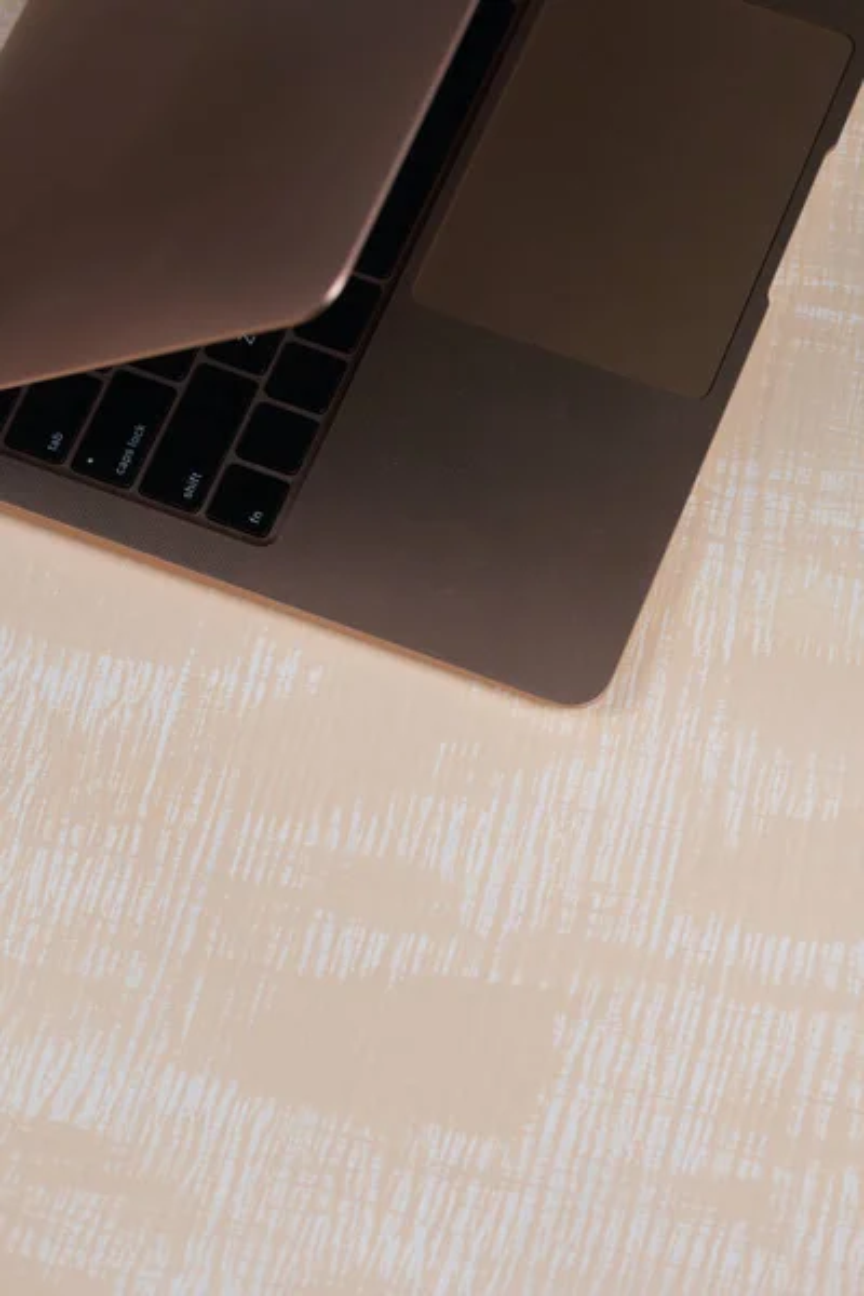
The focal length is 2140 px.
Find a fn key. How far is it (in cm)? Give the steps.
Pixel: (247, 502)
Endpoints: (210, 504), (286, 497)
Size in pixels = sqrt((286 - 210)**2 + (504 - 497)**2) = 76 px
Actual size ~ 1.8 cm
Depth = focal length * actual size / size in pixels = 2140 * 1.8 / 76 = 50.7 cm
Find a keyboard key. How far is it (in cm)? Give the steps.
Pixel: (197, 439)
Endpoints: (165, 502), (232, 374)
Size in pixels = sqrt((232 - 165)**2 + (502 - 374)**2) = 144 px
Actual size ~ 3.4 cm
Depth = focal length * actual size / size in pixels = 2140 * 3.4 / 144 = 50.5 cm
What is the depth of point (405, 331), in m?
0.514
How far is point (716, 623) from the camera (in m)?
0.515
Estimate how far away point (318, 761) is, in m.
0.502
